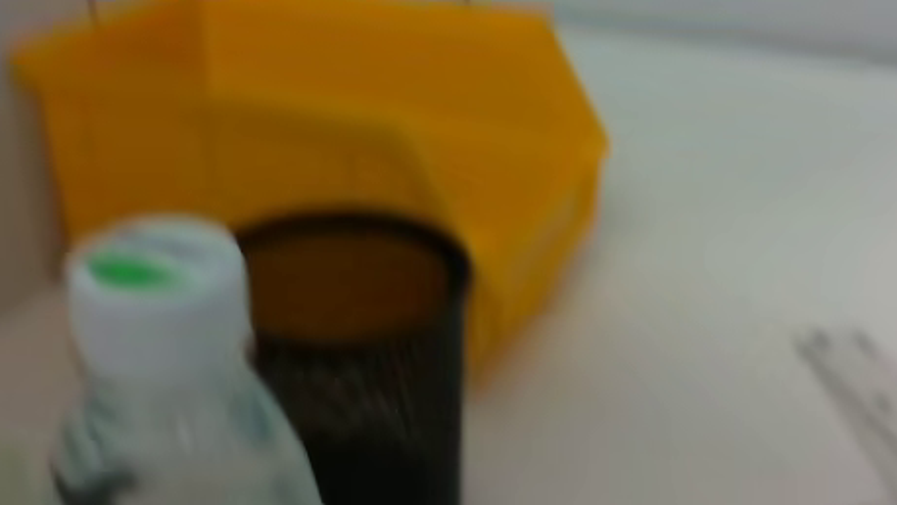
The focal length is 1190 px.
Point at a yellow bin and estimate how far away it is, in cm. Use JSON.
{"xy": [237, 100], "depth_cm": 44.5}
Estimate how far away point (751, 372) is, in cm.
47.2
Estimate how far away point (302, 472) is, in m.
0.235
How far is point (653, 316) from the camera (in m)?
0.512
